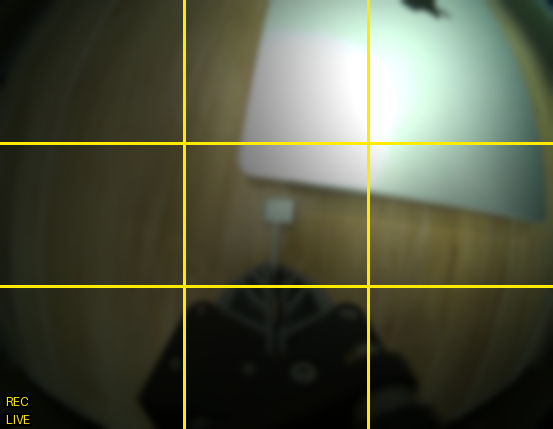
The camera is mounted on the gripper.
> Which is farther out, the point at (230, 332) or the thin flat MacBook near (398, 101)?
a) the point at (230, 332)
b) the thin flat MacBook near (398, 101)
b
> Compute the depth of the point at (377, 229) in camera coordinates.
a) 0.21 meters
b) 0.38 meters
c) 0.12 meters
c
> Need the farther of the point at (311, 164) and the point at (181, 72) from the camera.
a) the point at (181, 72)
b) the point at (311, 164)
a
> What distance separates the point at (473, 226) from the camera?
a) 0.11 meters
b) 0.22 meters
a
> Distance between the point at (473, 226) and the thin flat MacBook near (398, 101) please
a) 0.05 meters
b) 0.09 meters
b
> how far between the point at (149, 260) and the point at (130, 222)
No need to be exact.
0.03 meters
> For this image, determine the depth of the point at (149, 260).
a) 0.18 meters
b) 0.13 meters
b
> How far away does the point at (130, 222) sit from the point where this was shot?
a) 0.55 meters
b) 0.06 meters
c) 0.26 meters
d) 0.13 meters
d
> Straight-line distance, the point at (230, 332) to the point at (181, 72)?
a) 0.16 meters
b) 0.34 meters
a
